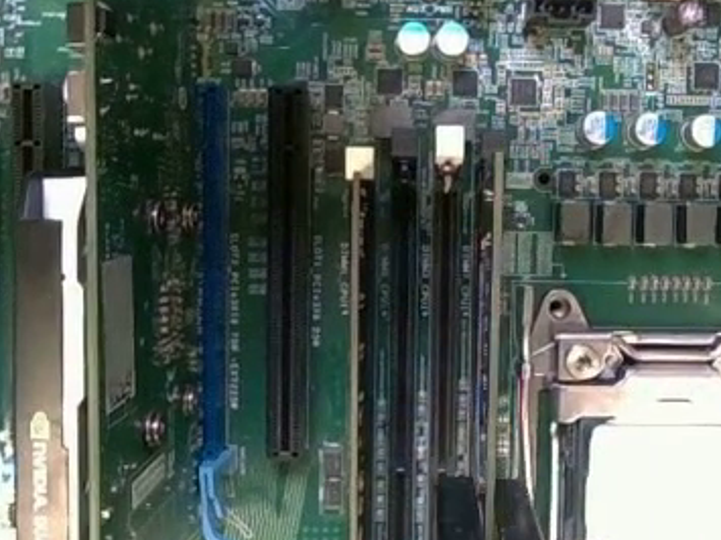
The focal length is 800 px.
The depth of the graphics card at column 49, row 413 is 135 millimeters.
distance from the graphics card at column 49, row 413 to the CPU socket at column 667, row 435 is roughly 140 millimeters
The vector from the spot at pixel column 210, row 116 to the spot at pixel column 51, row 187 has a length of 63 millimeters.
